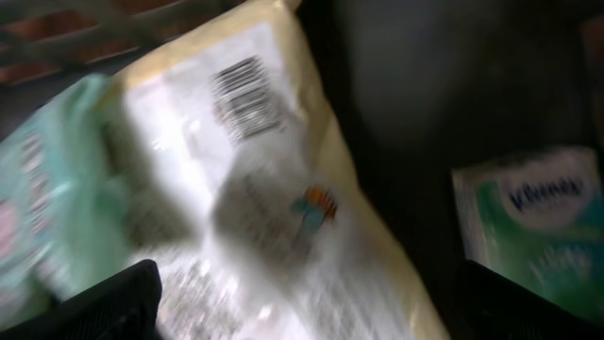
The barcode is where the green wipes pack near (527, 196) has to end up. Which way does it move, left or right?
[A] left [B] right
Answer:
A
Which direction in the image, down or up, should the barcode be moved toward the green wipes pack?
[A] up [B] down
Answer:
B
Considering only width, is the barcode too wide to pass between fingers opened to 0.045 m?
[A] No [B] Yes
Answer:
A
